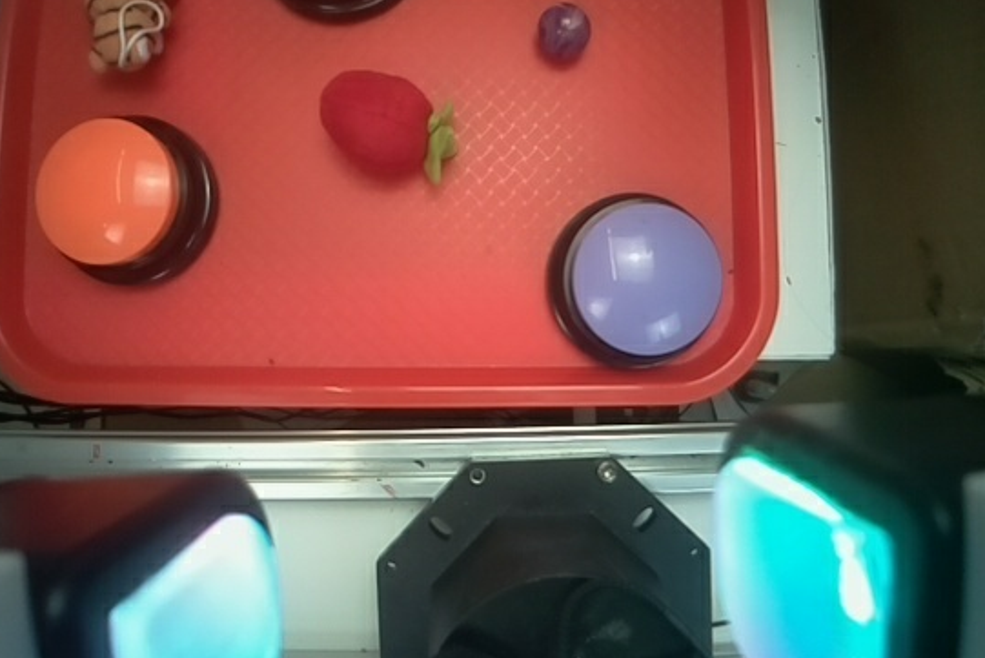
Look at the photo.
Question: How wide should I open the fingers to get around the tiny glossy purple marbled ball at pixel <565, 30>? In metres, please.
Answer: roughly 0.023 m

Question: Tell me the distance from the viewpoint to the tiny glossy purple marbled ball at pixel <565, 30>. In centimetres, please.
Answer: roughly 27.5 cm

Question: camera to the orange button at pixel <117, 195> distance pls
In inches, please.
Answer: roughly 9.7 in

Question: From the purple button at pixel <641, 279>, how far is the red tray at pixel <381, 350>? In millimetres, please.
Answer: roughly 122 mm

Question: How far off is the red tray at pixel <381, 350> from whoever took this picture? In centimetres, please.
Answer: roughly 28.0 cm

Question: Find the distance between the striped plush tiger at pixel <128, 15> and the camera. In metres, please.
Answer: roughly 0.263 m

